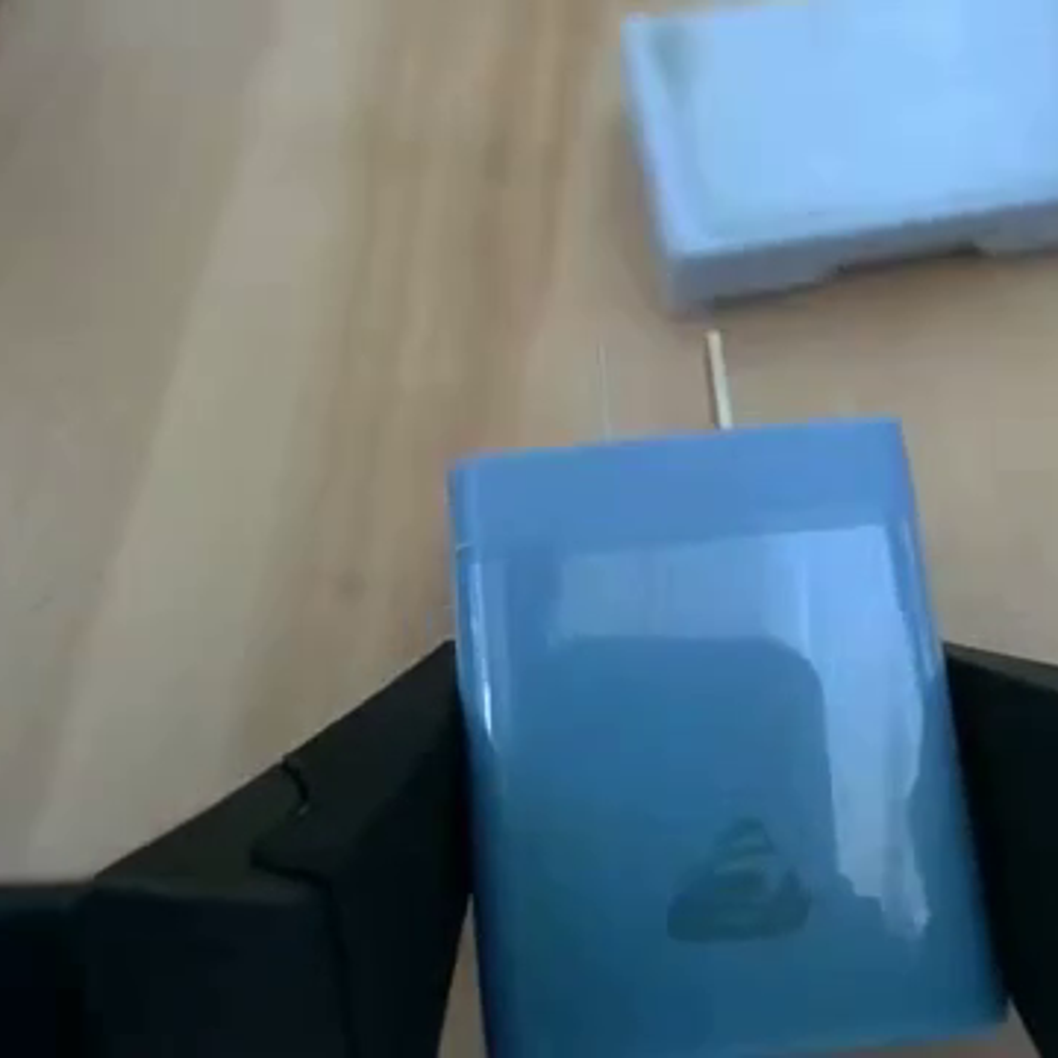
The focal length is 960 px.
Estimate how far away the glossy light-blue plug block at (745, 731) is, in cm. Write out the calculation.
Physical span ≈ 4.2 cm
Edge pixels: (469, 763), (951, 708)
Span in the image = √((951 - 469)² + (763 - 708)²) = 485 px
Depth = focal length · physical span / span in the image = 960 · 4.2 / 485 = 8.3 cm
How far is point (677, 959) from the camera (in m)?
0.08
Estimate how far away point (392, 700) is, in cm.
8.7
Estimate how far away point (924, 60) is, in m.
0.11
